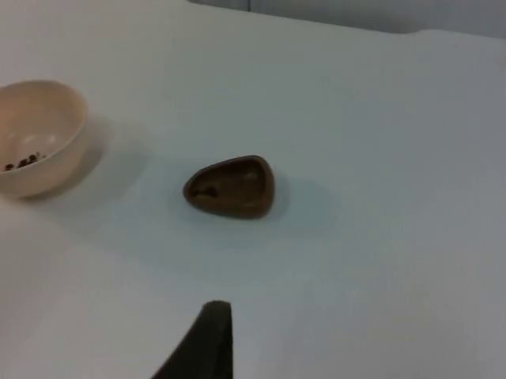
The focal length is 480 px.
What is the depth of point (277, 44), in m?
0.707
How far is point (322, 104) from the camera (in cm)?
61.2
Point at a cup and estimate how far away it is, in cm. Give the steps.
Position in the image: (231, 185)
Endpoints: (183, 187), (274, 187)
Apparent size = 274 - 183 = 91 px
True size ≈ 9.5 cm
Distance from the camera = focal length * true size / apparent size = 480 * 9.5 / 91 = 50.1 cm
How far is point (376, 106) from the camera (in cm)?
60.4
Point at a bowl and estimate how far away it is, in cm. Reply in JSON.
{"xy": [37, 136], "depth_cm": 57.6}
